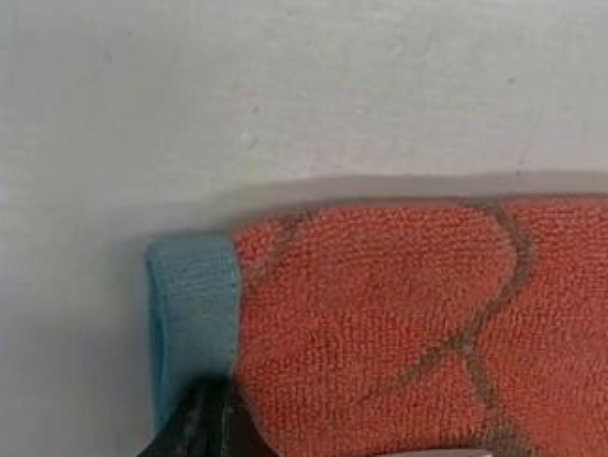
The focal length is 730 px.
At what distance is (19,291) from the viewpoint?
0.133 metres

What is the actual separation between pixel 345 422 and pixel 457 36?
0.081m

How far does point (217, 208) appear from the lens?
13.7 cm

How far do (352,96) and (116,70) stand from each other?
4.3 centimetres

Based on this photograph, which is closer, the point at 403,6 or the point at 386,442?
the point at 403,6

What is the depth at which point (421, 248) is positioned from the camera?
5.79 inches

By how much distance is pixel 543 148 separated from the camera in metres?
0.150

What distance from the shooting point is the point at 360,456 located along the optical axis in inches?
6.23

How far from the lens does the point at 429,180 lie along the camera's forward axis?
0.146 meters

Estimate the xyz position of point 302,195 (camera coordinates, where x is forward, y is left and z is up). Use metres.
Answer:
(0.140, 0.001, 0.006)

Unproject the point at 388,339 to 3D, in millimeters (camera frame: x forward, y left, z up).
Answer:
(152, -17, -23)

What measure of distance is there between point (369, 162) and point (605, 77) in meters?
0.050

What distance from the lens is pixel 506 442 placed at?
0.166 metres

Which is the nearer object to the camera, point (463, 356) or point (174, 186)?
point (174, 186)

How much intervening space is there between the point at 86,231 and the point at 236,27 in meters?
0.045

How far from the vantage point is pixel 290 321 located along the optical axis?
0.475 feet

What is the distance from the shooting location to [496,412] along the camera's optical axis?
16.4 centimetres

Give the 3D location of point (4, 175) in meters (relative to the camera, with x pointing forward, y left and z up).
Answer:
(0.126, 0.053, 0.009)

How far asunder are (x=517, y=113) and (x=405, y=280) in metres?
0.039

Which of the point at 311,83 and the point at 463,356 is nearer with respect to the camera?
the point at 311,83
